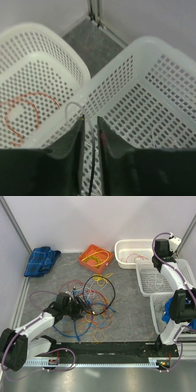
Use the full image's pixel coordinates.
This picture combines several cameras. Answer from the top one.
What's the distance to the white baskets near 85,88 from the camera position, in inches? approximately 10.4 inches
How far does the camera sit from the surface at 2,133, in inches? approximately 13.8 inches
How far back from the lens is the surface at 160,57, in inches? approximately 11.7 inches
